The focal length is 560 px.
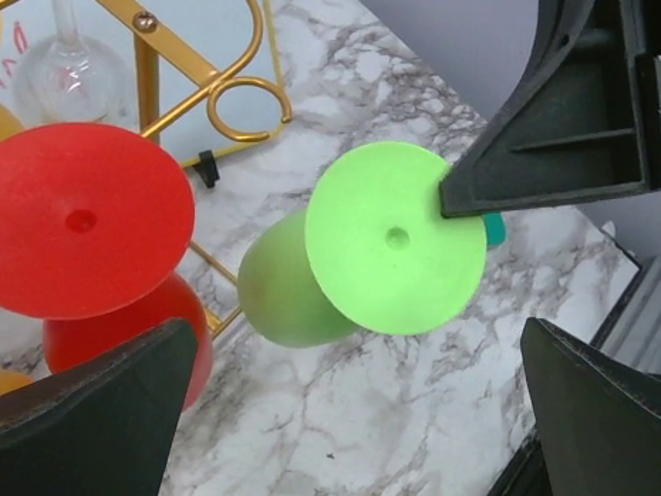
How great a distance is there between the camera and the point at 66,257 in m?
0.189

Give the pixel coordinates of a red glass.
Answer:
(66, 235)

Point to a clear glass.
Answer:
[58, 0]

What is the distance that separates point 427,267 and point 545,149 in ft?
0.223

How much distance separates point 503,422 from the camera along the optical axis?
1.842 ft

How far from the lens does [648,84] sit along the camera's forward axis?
203mm

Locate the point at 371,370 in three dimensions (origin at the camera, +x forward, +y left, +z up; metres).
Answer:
(0.552, -0.042, -0.122)

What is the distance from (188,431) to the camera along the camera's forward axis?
1.608 feet

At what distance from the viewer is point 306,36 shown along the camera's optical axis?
717 mm

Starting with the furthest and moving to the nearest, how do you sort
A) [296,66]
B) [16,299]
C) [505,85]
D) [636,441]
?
1. [505,85]
2. [296,66]
3. [16,299]
4. [636,441]

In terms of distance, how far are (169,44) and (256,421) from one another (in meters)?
0.359

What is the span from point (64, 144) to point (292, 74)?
0.511m

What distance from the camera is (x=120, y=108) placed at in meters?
0.346

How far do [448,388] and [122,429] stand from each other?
49.2 centimetres

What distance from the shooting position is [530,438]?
0.561m

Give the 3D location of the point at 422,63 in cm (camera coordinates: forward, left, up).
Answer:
(75.0, -12.6, 24.9)

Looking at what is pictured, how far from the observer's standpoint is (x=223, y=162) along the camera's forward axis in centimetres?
61.1

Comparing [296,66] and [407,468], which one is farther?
[296,66]

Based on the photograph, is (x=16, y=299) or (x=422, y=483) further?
(x=422, y=483)
